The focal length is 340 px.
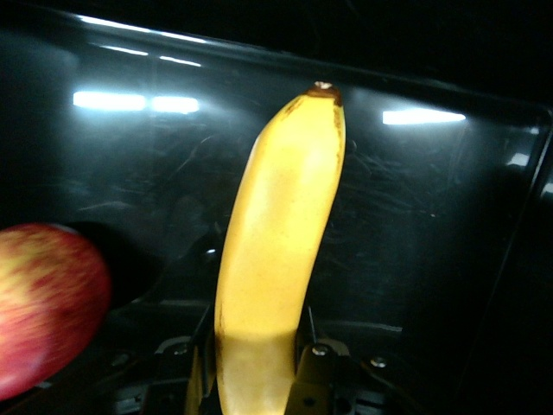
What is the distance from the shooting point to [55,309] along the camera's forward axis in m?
0.14

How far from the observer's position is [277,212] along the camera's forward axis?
11.6 cm

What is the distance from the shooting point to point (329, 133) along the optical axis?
0.401ft

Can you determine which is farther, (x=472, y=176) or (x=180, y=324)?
(x=180, y=324)

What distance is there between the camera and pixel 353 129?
164mm

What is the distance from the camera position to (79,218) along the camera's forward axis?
185mm

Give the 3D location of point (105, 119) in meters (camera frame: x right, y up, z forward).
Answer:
(-0.090, 0.048, 0.173)

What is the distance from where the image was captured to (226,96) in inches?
6.54

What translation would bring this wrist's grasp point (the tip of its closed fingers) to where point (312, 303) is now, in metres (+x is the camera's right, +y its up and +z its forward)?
(0.028, 0.012, 0.019)

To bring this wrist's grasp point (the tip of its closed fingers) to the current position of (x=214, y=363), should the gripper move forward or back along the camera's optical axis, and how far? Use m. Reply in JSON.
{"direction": "back", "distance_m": 0.028}

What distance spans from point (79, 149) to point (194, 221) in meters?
0.07

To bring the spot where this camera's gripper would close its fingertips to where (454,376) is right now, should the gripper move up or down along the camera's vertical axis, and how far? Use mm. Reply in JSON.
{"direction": "down", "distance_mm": 30}

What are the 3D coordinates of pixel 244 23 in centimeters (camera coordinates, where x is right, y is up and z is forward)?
(-1.6, 8.7, 15.4)

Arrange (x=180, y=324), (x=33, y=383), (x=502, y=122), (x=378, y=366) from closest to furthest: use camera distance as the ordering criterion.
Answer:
(x=378, y=366)
(x=33, y=383)
(x=502, y=122)
(x=180, y=324)

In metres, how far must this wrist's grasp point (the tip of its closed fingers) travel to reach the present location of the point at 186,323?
0.05

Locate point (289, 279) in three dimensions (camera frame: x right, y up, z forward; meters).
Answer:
(0.004, -0.025, 0.122)

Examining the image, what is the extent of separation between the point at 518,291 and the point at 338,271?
0.09m

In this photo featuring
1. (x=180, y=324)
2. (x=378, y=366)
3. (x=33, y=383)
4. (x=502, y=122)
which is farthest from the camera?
(x=180, y=324)

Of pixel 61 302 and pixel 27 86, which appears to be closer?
pixel 61 302

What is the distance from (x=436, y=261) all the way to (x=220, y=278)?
0.11m

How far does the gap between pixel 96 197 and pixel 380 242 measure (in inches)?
6.08

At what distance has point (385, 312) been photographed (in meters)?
0.18

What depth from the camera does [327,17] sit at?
0.471 ft

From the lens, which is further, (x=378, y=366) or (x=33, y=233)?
(x=33, y=233)

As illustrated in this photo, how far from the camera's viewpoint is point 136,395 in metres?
0.10

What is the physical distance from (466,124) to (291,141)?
0.317 ft

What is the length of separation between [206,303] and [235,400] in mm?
67
